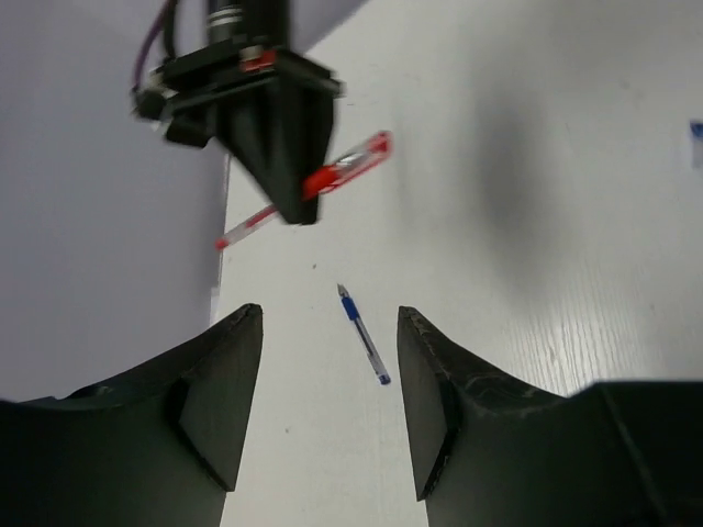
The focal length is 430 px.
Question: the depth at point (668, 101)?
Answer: 327 mm

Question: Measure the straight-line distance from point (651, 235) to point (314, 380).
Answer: 366 mm

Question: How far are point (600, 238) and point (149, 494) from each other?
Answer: 362 mm

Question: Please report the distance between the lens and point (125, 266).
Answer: 636 mm

